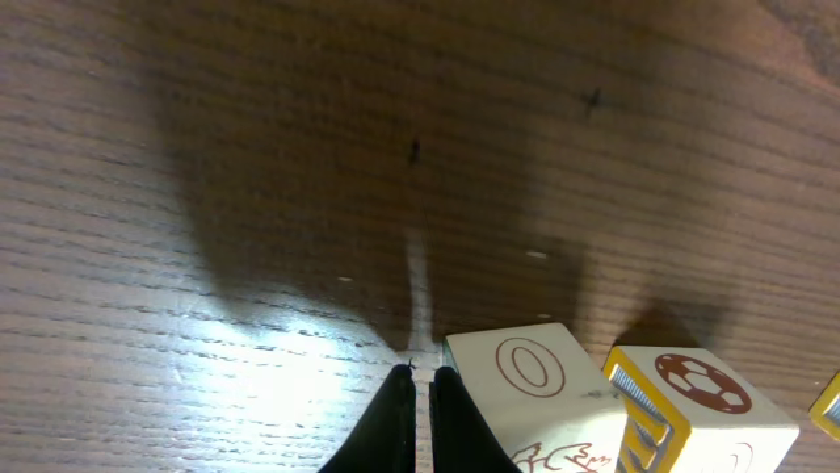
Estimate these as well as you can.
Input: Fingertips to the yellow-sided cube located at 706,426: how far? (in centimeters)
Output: 6.2 cm.
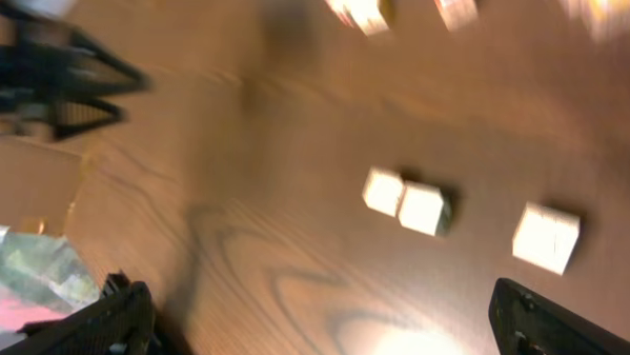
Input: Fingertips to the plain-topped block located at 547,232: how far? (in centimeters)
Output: 20.3 cm.
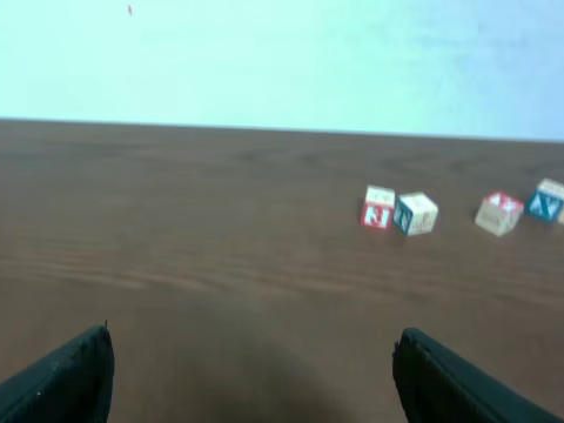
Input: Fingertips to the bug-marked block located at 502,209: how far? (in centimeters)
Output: 39.7 cm.
